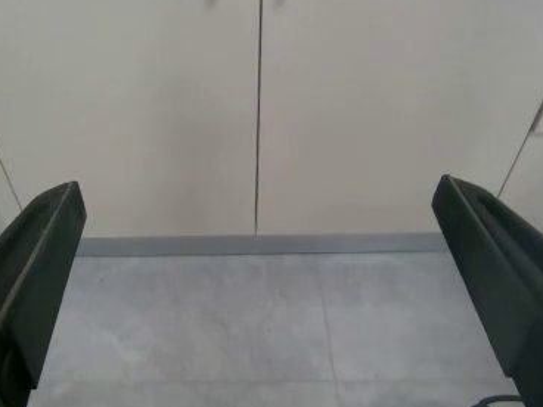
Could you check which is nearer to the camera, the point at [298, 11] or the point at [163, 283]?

the point at [298, 11]

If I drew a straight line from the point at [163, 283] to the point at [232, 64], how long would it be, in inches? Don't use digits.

nineteen inches

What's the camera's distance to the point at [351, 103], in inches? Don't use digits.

twenty-eight inches

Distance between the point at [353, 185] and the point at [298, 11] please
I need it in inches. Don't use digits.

twelve inches

